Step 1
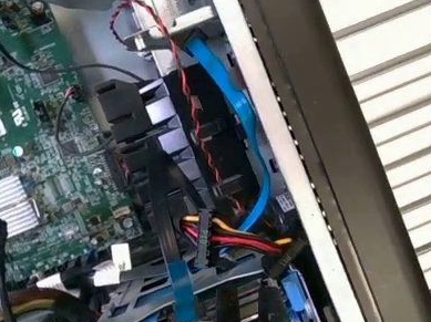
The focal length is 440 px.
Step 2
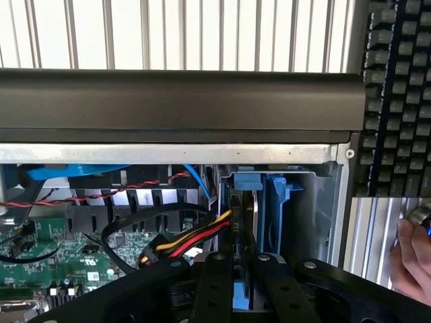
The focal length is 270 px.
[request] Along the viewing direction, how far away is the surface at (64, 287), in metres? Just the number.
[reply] 0.310
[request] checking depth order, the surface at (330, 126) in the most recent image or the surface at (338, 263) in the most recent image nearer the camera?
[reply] surface at (330, 126) in the most recent image
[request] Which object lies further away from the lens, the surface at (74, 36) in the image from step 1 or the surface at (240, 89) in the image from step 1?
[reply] surface at (74, 36) in the image from step 1
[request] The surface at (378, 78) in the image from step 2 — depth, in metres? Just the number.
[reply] 0.275
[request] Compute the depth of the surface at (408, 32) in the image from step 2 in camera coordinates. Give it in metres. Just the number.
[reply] 0.264
